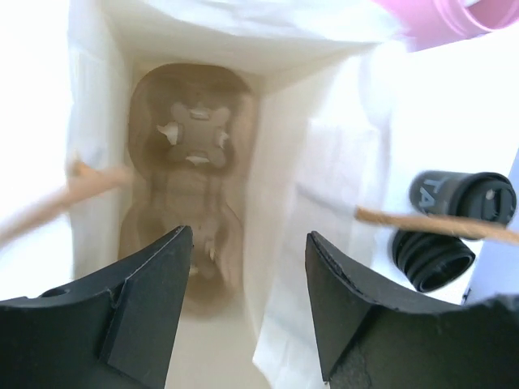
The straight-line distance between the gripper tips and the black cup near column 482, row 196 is 35 centimeters.
